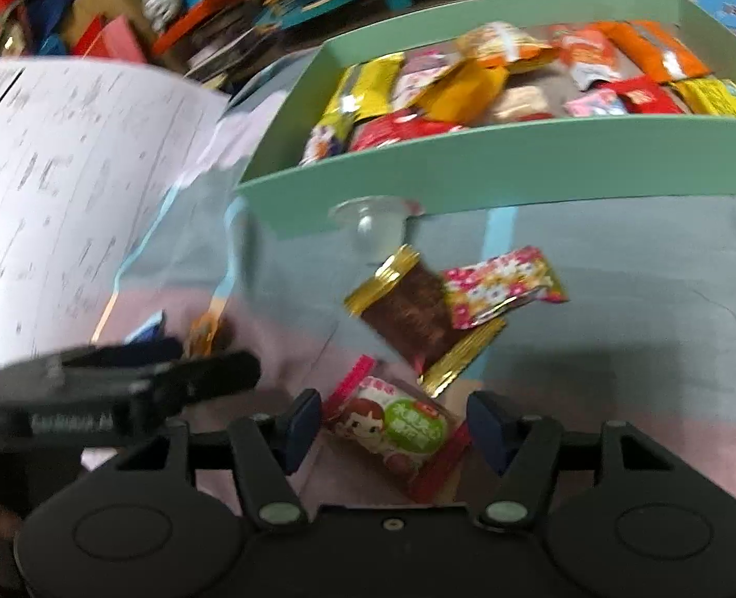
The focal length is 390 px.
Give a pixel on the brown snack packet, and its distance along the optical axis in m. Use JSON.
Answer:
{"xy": [419, 317], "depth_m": 0.191}

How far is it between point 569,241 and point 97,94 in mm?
636

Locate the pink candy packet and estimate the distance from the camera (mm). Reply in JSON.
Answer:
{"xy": [393, 431], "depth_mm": 165}

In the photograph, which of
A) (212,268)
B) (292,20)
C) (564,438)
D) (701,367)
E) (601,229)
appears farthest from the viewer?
(292,20)

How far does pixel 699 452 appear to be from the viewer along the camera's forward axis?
10.6 cm

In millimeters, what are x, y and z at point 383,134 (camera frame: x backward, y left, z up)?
(-241, -9, 110)

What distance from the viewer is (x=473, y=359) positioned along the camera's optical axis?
0.569ft

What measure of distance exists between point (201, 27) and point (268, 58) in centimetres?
24.7

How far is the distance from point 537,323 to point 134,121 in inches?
22.71

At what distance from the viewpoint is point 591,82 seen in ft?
0.729

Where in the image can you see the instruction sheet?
(66, 182)

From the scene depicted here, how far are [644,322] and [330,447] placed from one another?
0.163 m

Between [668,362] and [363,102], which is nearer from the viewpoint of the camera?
[668,362]

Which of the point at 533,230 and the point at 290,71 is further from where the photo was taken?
the point at 290,71

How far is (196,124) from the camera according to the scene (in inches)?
20.56

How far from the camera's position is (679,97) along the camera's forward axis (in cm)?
18.7

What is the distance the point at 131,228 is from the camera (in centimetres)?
43.3

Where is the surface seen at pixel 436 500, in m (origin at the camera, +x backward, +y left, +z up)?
(-0.148, -0.028, -0.087)

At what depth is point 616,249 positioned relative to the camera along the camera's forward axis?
169 mm

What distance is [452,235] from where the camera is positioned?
0.714ft
